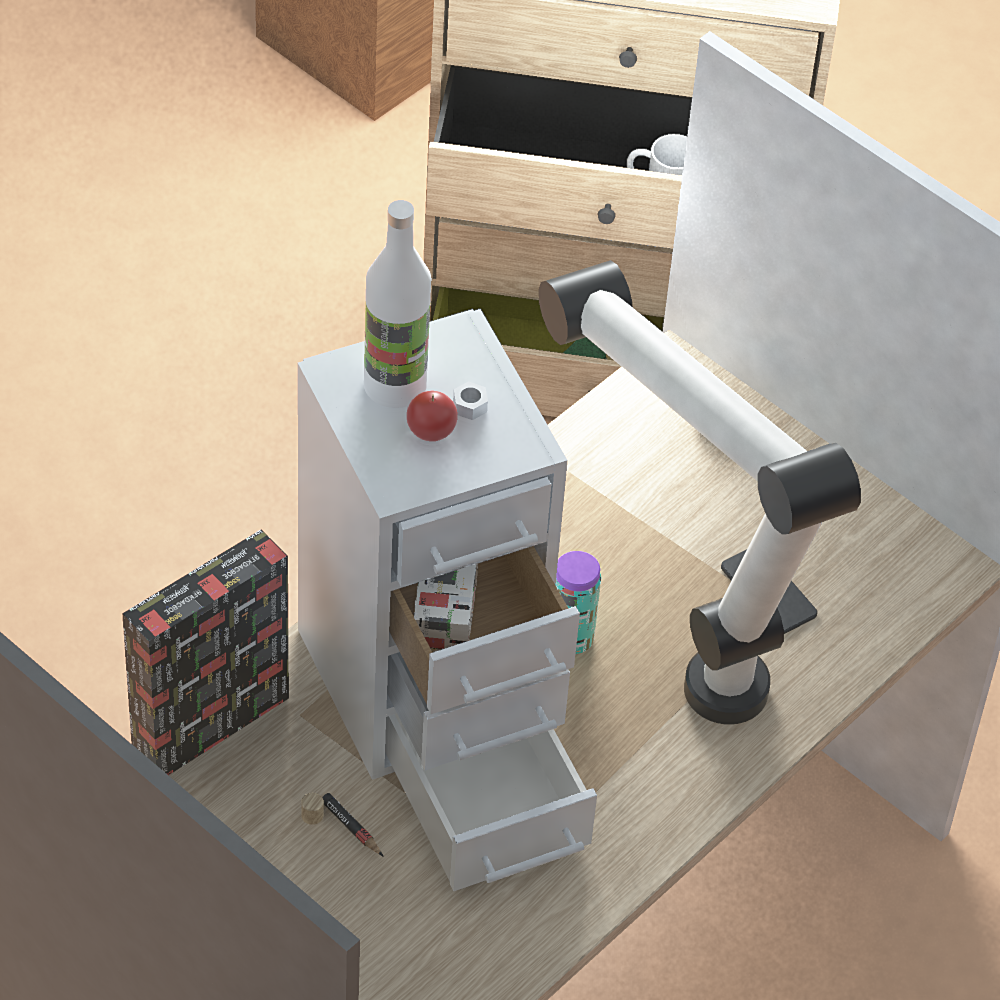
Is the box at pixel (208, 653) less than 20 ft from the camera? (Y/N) Y.
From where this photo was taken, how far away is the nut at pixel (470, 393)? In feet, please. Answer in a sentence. The distance from the camera to the nut at pixel (470, 393) is 12.9 ft.
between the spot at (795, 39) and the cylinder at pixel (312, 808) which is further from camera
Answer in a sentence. Given the spot at (795, 39) and the cylinder at pixel (312, 808), the farther one from the lens is the spot at (795, 39).
